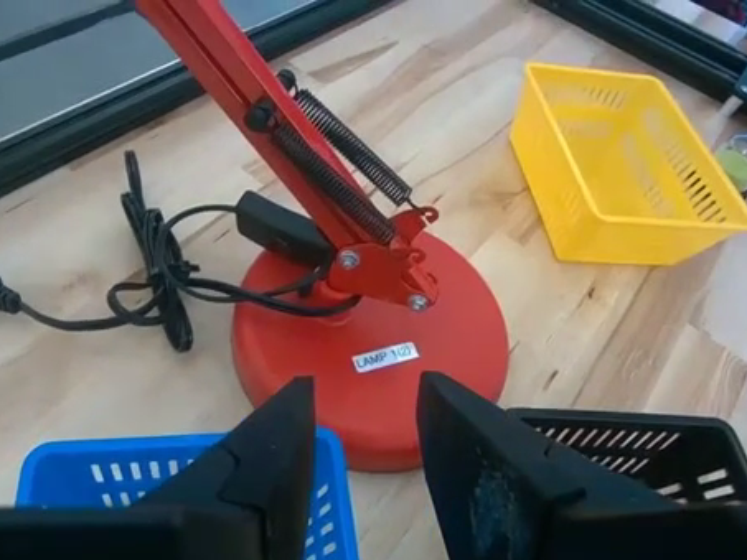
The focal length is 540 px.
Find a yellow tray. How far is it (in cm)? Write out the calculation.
Position in the image: (640, 203)
Edge pixels: (533, 192), (690, 126)
Size in the image = sqrt((690 - 533)**2 + (192 - 126)**2) = 170 px
Real size ~ 12.2 cm
Depth = focal length * real size / size in the image = 540 * 12.2 / 170 = 38.8 cm
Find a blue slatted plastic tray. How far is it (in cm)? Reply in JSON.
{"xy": [79, 471], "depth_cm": 19.6}
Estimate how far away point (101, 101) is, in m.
0.349
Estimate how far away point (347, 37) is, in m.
0.469
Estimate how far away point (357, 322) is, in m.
0.272
